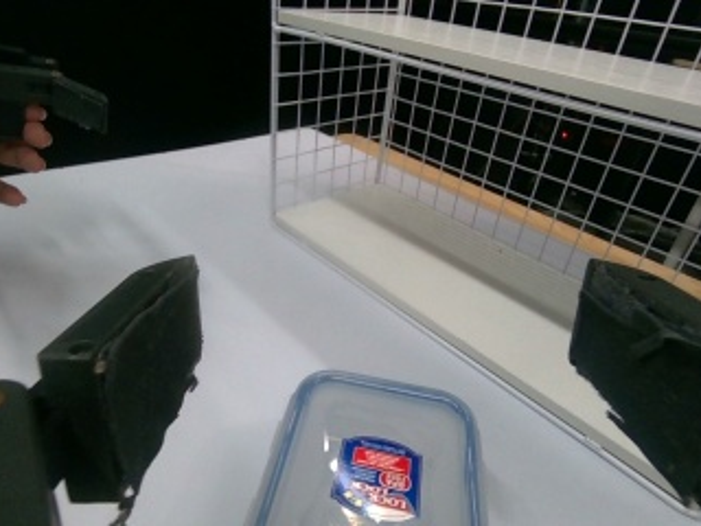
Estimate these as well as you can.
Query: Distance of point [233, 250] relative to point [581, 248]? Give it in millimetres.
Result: 350
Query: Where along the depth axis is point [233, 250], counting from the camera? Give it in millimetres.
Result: 441
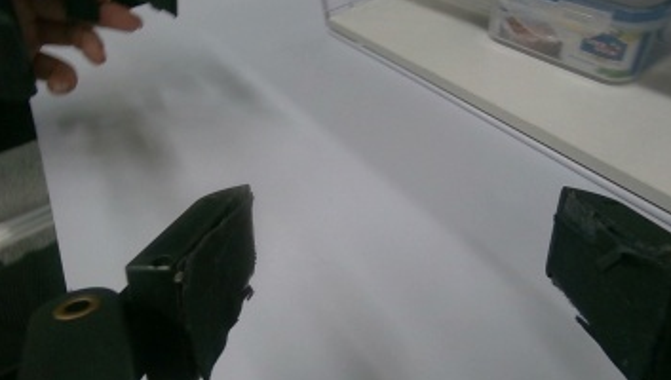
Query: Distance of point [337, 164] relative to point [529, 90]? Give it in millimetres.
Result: 135
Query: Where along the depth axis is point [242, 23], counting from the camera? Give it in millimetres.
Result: 444
